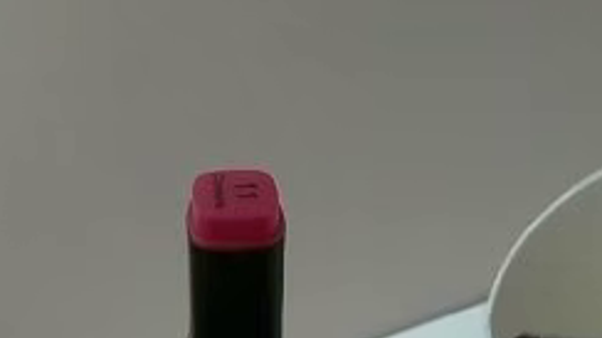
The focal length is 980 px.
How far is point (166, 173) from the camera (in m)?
0.542
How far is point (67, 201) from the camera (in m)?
0.592
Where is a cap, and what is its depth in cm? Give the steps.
Pixel: (238, 213)
Endpoints: (188, 209), (282, 209)
Apparent size = 282 − 188 = 94 px
Real size ≈ 1.4 cm
Distance = focal length × real size ÷ apparent size = 980 × 1.4 ÷ 94 = 14.6 cm
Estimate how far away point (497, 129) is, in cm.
44.1
